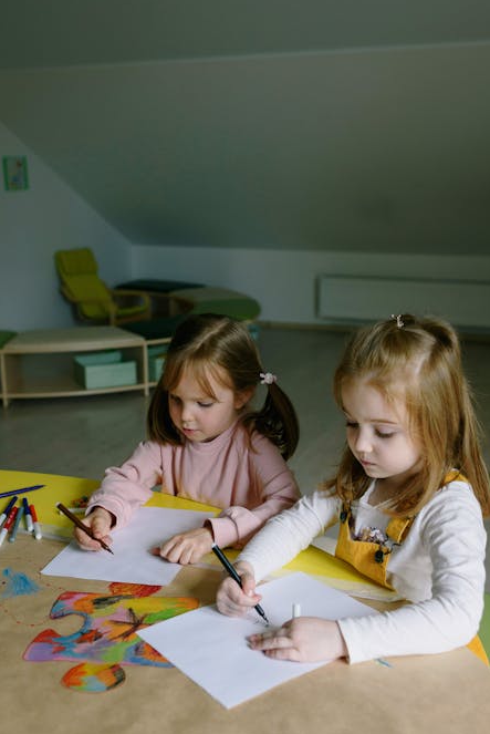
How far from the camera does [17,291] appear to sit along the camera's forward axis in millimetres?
6526

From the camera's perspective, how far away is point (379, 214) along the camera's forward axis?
636 centimetres

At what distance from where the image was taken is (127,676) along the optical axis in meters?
1.02

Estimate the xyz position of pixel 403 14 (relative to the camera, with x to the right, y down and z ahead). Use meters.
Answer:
(0.86, -1.91, 4.24)

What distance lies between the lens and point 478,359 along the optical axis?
6083 millimetres

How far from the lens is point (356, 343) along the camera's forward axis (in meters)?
1.31

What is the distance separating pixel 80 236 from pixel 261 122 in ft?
7.81

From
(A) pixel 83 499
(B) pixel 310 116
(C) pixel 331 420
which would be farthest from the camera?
(B) pixel 310 116

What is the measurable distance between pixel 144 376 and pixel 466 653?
422 cm

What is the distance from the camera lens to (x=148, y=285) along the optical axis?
7.31 meters

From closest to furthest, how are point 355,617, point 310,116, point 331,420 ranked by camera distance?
point 355,617
point 331,420
point 310,116

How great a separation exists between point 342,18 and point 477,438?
3.66m

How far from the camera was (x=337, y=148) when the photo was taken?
18.8 feet

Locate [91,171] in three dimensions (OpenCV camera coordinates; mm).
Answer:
(-1351, -1720, 6822)

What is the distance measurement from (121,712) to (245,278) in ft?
21.9

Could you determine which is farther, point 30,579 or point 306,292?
point 306,292

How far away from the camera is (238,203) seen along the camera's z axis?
675 centimetres

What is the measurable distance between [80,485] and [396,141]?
174 inches

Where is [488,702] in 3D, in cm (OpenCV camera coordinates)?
(30, 42, 96)

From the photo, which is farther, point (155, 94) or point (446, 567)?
point (155, 94)

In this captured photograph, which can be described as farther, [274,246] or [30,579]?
[274,246]

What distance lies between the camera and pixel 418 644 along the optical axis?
106 cm

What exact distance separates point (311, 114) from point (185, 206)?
1.94 metres
